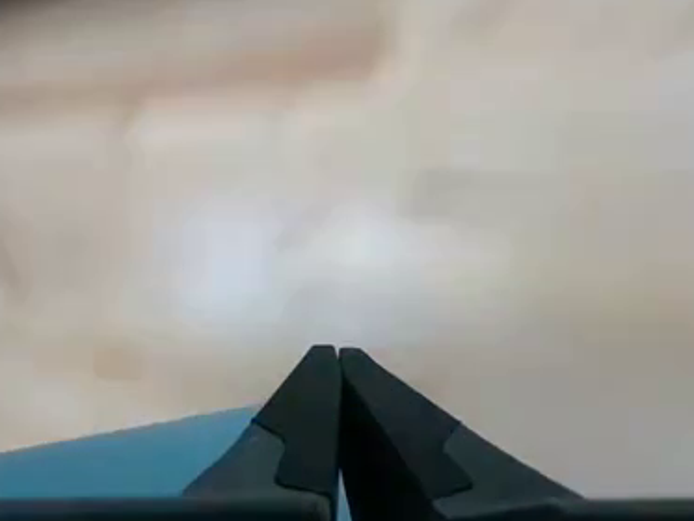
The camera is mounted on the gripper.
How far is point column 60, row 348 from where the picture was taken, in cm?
~26.8 centimeters

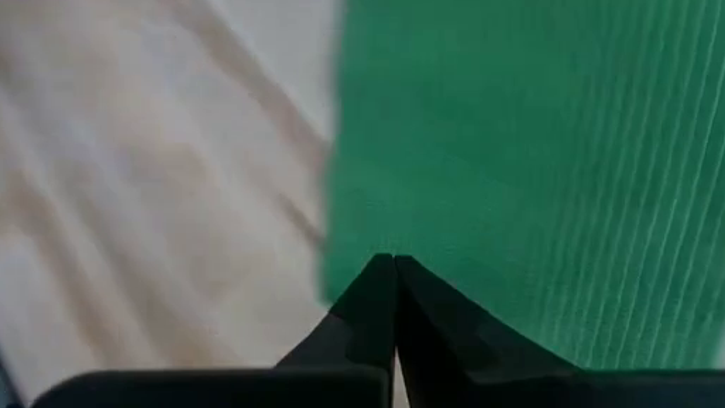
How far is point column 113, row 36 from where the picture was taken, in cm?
~17.9 centimeters

